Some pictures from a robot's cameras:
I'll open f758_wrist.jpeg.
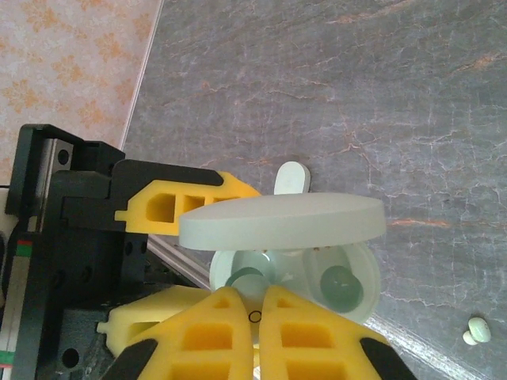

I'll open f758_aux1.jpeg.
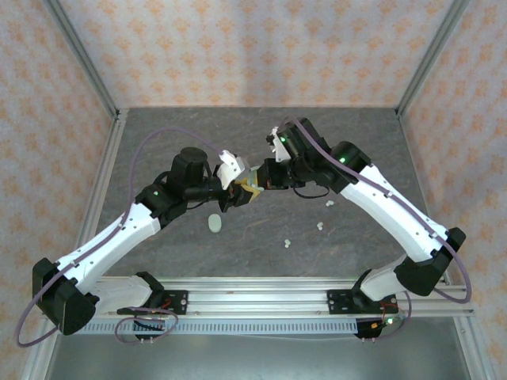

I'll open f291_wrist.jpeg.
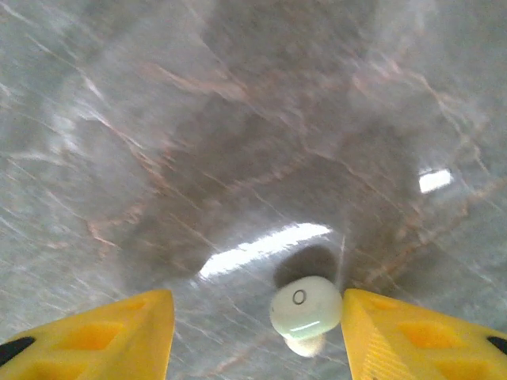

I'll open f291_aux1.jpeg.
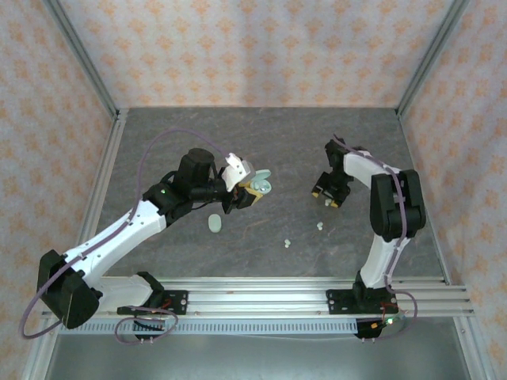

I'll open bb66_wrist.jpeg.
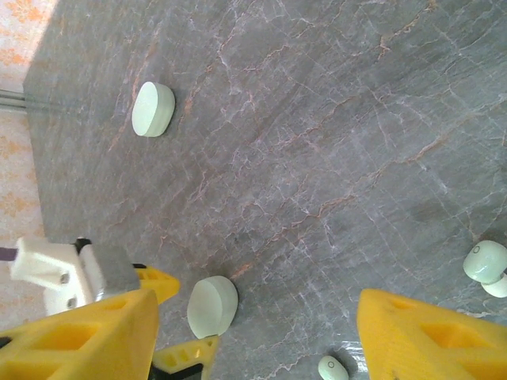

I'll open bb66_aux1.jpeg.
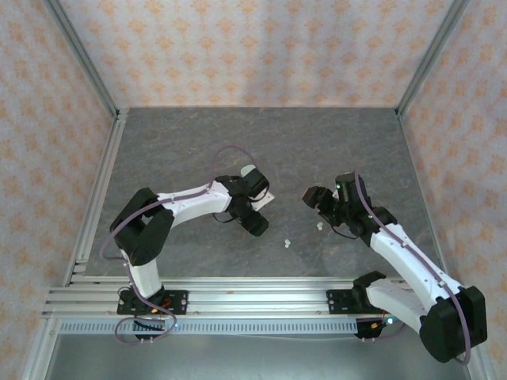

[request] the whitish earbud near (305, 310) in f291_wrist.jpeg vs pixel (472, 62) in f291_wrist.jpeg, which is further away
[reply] The whitish earbud near (305, 310) in f291_wrist.jpeg is further away.
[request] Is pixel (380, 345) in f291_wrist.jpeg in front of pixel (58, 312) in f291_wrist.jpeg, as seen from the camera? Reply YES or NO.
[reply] YES
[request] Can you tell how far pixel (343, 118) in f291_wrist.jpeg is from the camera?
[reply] It's about 7.0 cm away.
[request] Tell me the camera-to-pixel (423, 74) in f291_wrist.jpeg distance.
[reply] 6.4 cm.
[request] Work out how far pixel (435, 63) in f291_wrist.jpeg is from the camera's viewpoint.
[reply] Approximately 6.3 cm.
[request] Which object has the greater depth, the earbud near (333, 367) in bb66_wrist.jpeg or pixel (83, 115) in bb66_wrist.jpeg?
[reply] Pixel (83, 115) in bb66_wrist.jpeg is deeper.
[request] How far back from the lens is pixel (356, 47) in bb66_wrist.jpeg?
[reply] Around 19.7 cm.
